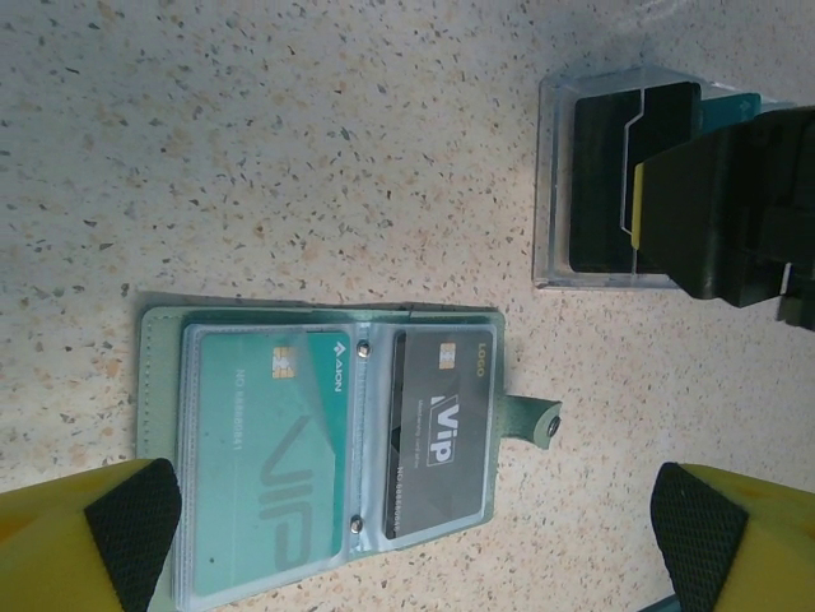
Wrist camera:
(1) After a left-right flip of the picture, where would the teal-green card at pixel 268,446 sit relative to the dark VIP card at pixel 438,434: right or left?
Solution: right
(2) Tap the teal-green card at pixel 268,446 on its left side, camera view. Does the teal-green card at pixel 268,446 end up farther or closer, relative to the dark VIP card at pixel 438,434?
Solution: closer
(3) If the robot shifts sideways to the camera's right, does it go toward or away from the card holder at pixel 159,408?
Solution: away from
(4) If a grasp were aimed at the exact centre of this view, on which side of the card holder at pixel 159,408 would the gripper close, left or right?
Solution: right
